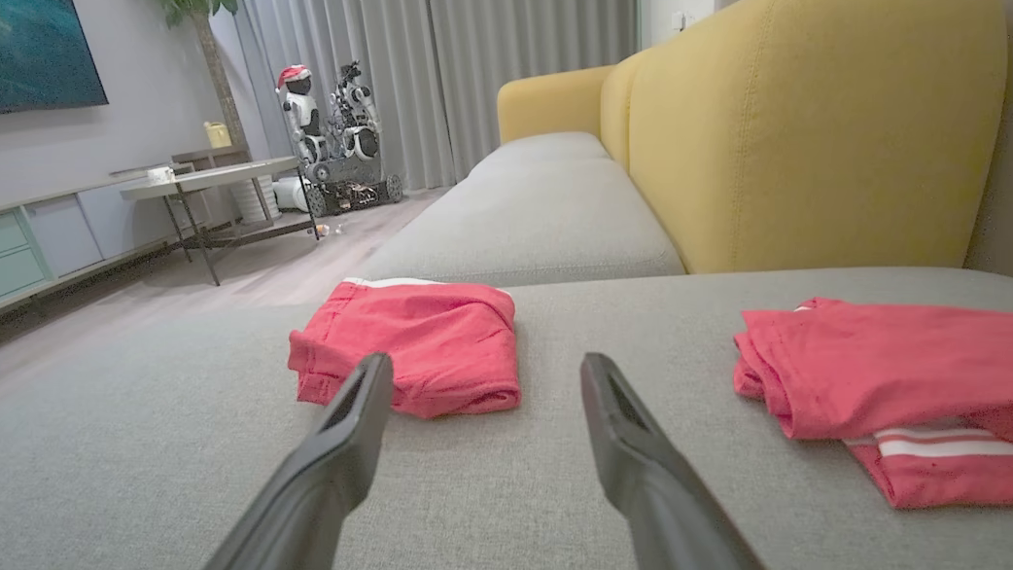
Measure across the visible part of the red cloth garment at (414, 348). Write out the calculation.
Real size ≈ 15.6 cm
Edge pixels: (291, 348), (515, 348)
Apparent size = 515 - 291 = 224 px
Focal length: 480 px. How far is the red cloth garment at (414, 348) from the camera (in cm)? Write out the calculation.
Depth = focal length · real size / apparent size = 480 · 15.6 / 224 = 33.4 cm
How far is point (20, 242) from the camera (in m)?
1.867
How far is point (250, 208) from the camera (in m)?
3.363
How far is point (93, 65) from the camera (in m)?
2.402
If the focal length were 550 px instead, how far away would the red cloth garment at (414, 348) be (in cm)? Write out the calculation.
Depth = focal length · real size / apparent size = 550 · 15.6 / 224 = 38.3 cm
